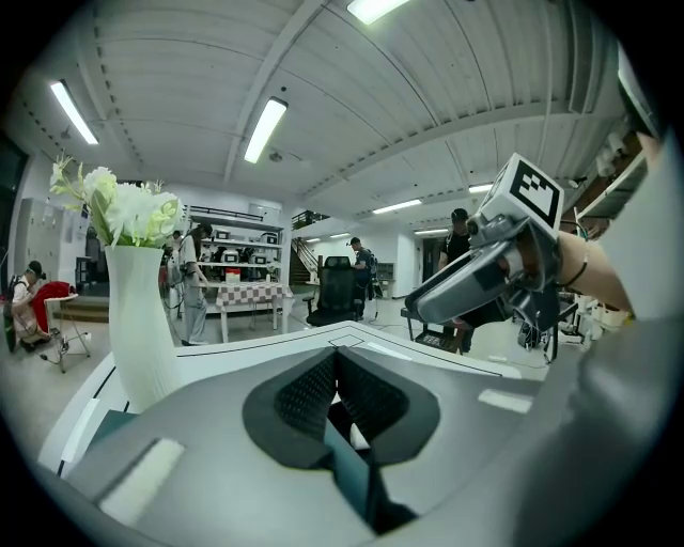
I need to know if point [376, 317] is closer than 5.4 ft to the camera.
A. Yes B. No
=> B
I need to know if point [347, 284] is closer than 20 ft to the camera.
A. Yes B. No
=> A
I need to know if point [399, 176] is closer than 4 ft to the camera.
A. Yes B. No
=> B
